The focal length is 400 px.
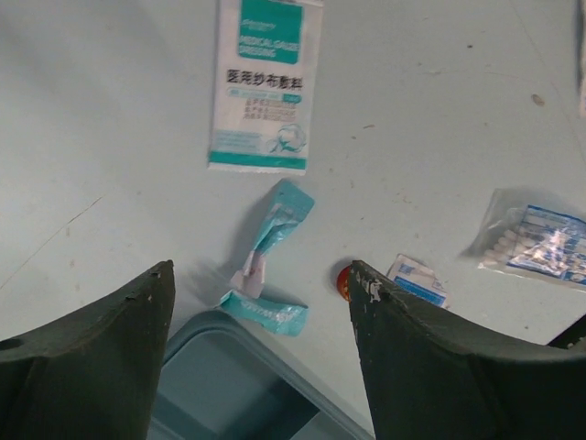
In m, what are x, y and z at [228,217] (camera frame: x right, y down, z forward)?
(-0.041, -0.001, 0.244)

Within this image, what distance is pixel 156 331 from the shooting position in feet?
0.397

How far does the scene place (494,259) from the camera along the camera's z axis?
29.8 cm

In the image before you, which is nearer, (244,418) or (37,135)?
(37,135)

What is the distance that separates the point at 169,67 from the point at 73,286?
14.2 cm

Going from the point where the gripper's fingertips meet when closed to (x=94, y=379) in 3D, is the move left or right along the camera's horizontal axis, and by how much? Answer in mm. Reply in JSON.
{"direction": "left", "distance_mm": 28}

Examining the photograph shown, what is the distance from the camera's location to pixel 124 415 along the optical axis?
3.69 inches

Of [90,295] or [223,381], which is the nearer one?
[90,295]

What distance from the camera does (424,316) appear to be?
0.305ft

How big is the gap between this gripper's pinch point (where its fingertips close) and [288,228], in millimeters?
96

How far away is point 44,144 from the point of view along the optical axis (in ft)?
0.676

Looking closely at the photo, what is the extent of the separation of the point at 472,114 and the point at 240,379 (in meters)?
0.239

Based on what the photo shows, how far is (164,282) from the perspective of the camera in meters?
0.131

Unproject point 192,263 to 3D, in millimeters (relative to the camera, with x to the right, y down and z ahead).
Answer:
(-64, 27, 245)

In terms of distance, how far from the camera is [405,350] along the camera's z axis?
0.092 metres

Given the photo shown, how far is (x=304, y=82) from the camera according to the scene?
0.768 ft

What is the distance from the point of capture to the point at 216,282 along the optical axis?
0.827 feet

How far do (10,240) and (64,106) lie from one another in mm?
83

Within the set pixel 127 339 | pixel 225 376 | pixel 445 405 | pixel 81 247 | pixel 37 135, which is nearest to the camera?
pixel 445 405

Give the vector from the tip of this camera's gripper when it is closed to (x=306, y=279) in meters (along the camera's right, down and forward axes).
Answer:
(0.021, 0.021, 0.119)

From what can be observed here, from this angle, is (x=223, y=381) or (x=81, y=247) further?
(x=223, y=381)

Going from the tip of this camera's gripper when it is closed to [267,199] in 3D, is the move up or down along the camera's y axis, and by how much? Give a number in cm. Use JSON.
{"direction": "up", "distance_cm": 3.2}

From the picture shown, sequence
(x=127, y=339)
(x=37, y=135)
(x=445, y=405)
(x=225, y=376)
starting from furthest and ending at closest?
(x=225, y=376)
(x=37, y=135)
(x=127, y=339)
(x=445, y=405)

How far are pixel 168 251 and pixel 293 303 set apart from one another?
0.091 m

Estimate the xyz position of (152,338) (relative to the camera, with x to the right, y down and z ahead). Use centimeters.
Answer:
(-4.3, 3.6, 11.6)

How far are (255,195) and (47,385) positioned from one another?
0.190m

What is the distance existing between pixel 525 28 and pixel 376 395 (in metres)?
0.261
